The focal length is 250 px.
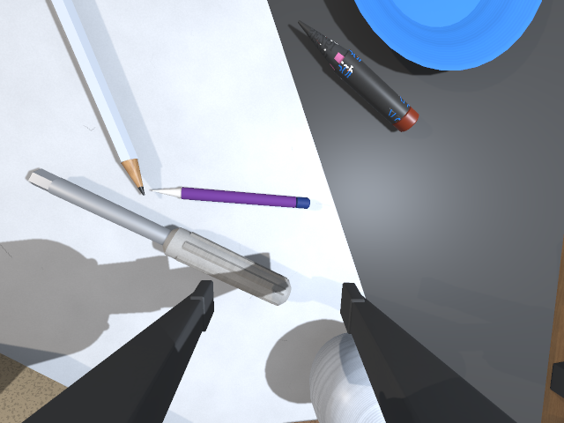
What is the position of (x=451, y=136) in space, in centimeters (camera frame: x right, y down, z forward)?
(12.1, -5.4, 17.6)

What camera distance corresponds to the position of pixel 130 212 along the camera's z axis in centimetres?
13.5

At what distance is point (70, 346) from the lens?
148 millimetres

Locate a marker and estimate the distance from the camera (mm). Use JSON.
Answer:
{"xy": [364, 81], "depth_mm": 146}

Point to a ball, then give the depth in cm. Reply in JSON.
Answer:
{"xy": [342, 384], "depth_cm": 13.0}

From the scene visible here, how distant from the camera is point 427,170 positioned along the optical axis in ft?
0.576

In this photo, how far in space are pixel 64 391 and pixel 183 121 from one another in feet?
0.422

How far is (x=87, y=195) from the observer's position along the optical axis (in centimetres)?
12.9

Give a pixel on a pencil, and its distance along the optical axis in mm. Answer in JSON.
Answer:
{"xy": [98, 87], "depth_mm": 127}

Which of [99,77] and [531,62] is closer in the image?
[99,77]

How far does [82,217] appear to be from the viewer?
141mm

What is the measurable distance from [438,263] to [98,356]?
240 millimetres

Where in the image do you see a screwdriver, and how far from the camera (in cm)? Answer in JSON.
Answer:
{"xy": [176, 242], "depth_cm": 13.4}

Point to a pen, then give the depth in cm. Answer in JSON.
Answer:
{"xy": [237, 197], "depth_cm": 14.7}

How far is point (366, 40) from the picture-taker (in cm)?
15.7

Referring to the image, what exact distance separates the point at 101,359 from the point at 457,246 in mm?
257

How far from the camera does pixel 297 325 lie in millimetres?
172

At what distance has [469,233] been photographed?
0.188m

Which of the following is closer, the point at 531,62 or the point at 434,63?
the point at 434,63

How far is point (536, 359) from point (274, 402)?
233mm

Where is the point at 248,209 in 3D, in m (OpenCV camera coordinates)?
(-0.022, -0.001, 0.157)
